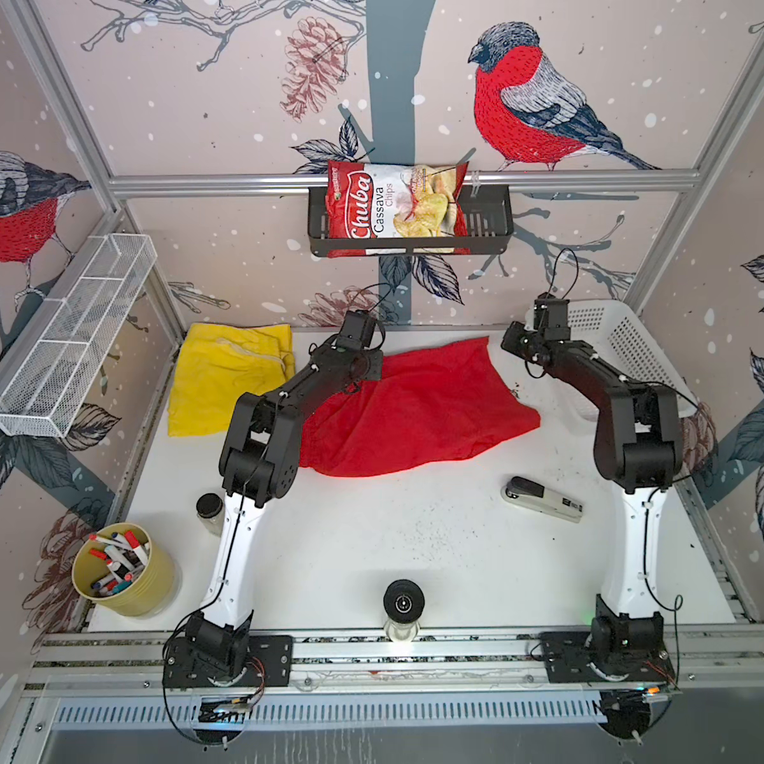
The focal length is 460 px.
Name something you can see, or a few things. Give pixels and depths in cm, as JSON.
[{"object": "red chips bag", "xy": [363, 199], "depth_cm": 90.3}]
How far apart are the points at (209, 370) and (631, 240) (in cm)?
104.9
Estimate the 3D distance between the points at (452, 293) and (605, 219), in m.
0.39
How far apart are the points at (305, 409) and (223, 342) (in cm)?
55.2
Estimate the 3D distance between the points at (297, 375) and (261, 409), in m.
0.10
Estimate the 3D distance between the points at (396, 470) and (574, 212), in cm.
70.4
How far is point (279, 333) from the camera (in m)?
1.20
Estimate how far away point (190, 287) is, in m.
1.19
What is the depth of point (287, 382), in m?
0.69
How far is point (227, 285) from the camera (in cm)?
119.7
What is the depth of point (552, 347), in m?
0.83
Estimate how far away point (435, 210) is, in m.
0.90
